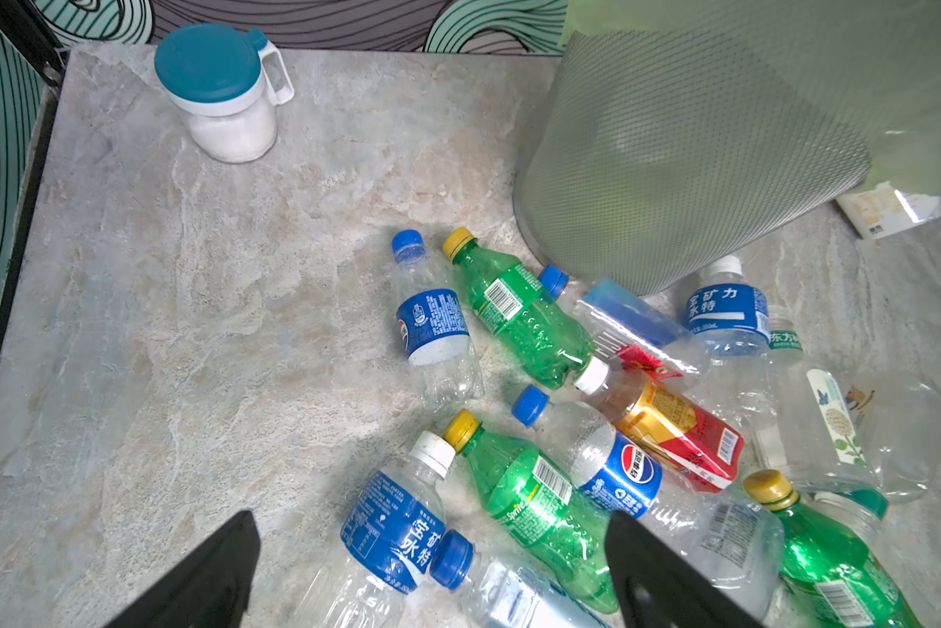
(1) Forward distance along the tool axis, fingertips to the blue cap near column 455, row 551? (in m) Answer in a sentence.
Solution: Along where the gripper points, the separation between its tips and the blue cap near column 455, row 551 is 0.096 m.
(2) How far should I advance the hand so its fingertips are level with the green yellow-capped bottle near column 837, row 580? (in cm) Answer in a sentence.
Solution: Looking down the gripper's axis, the fingertips are behind the green yellow-capped bottle near column 837, row 580 by 9.4 cm.
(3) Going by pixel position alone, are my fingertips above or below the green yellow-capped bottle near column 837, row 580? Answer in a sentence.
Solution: In the shot, the fingertips are above the green yellow-capped bottle near column 837, row 580.
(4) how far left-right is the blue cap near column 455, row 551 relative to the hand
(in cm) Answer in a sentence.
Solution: To be in line with the blue cap near column 455, row 551, the fingertips should slide 1.9 cm to the right.
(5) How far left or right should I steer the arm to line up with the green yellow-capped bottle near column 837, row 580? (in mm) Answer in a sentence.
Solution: In the left-right direction, the green yellow-capped bottle near column 837, row 580 is displaced from the claw by 307 mm to the right.
